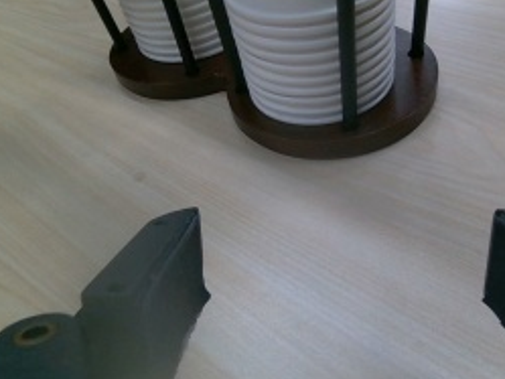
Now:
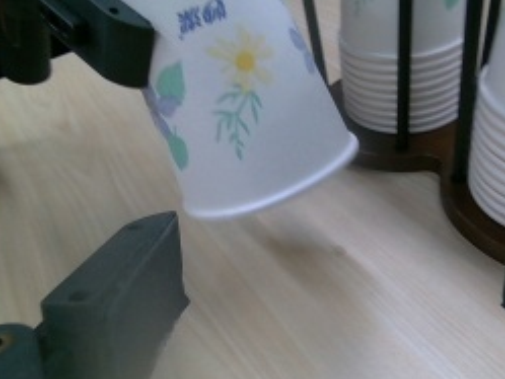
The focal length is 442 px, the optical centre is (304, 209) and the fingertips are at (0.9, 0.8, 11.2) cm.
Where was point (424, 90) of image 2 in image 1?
[196, 13]
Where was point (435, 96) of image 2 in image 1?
[208, 18]
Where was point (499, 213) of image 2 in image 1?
[273, 110]
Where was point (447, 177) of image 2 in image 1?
[232, 91]
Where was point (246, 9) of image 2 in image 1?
out of view
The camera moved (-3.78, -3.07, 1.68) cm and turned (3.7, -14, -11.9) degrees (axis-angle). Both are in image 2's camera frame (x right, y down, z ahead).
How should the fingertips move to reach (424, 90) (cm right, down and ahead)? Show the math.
Same point in image 1: (196, 13)
Lens distortion: small
With the camera's turn undone = (196, 13) rotated by (-3.7, 14, 11.9) degrees = (344, 43)
Disparity in x = 344 − 424 = -80 px
Pixels from centre = 344 − 304 = 40 px
Depth = (focal length × move right − pixels from centre × move ahead) ÷ disparity = (442 × (-3.78) − 40 × 1.68) ÷ (-80) = (-1670.76 − 67.2) ÷ (-80) = -1737.96 ÷ (-80) = 21.7 cm
Right of the camera = (x − centre x) × depth ÷ focal length = (424 − 304) × 21.7 ÷ 442 = 5.9 cm
Down from the camera = (y − centre y) × depth ÷ focal length = (90 − 209) × 21.7 ÷ 442 = -5.8 cm
Offset = (right, down, depth) − fingertips = (5.9, -5.8, 21.7) − (0.9, 0.8, 11.2) = (5.0, -6.6, 10.5) cm
If I closed now, would that point be between the fingertips? no
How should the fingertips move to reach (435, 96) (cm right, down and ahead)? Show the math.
Same point in image 1: (208, 18)
Lens distortion: small
With the camera's turn undone = (208, 18) rotated by (-3.7, 14, 11.9) degrees = (355, 49)
Disparity in x = 355 − 435 = -80 px
Pixels from centre = 355 − 304 = 51 px
Depth = (focal length × move right − pixels from centre × move ahead) ÷ disparity = (442 × (-3.78) − 51 × 1.68) ÷ (-80) = (-1670.76 − 85.68) ÷ (-80) = -1756.44 ÷ (-80) = 22.0 cm
Right of the camera = (x − centre x) × depth ÷ focal length = (435 − 304) × 22.0 ÷ 442 = 6.5 cm
Down from the camera = (y − centre y) × depth ÷ focal length = (96 − 209) × 22.0 ÷ 442 = -5.6 cm
Offset = (right, down, depth) − fingertips = (6.5, -5.6, 22.0) − (0.9, 0.8, 11.2) = (5.6, -6.4, 10.8) cm
If I closed now, would that point be between the fingertips? no
